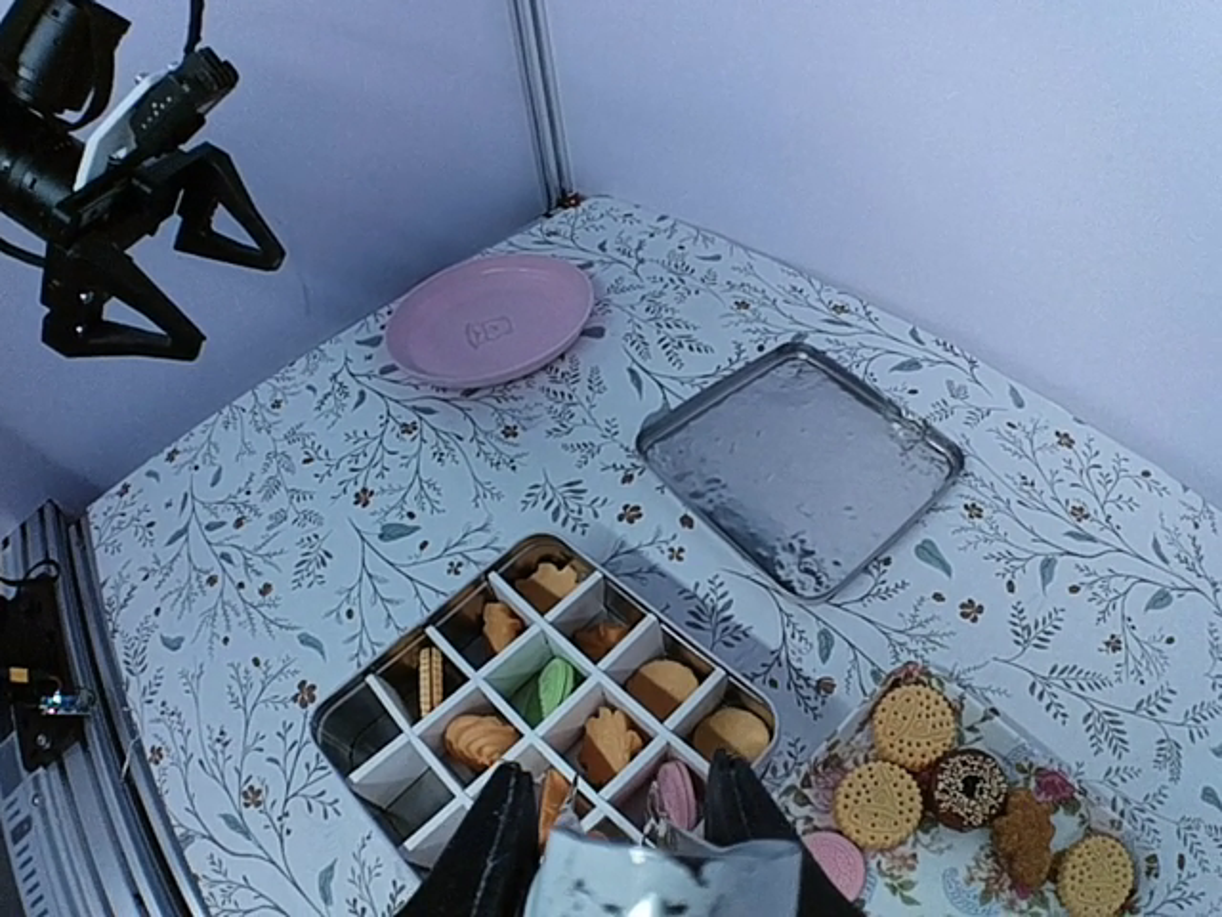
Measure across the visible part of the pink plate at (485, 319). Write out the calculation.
True span ~ 19.6 cm
Edges: (390, 353), (591, 286)
Span in the image = sqrt((591 - 390)**2 + (353 - 286)**2) = 212 px
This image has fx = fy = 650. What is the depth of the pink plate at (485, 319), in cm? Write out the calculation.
Depth = focal length * true span / span in the image = 650 * 19.6 / 212 = 60.1 cm
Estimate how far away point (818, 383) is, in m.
0.504
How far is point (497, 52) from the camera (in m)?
0.656
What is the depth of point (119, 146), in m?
0.220
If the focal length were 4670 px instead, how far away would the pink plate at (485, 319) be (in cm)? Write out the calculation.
Depth = focal length * true span / span in the image = 4670 * 19.6 / 212 = 431.8 cm
